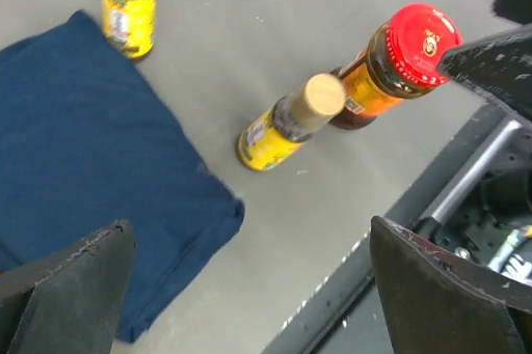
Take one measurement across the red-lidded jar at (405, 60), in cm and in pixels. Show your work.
Actual size ≈ 14.0 cm
Edge pixels: (333, 124), (451, 21)
Size in pixels = √((451 - 333)² + (124 - 21)²) = 157 px
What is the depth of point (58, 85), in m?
0.332
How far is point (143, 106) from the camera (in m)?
0.349
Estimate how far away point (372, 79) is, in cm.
33.3
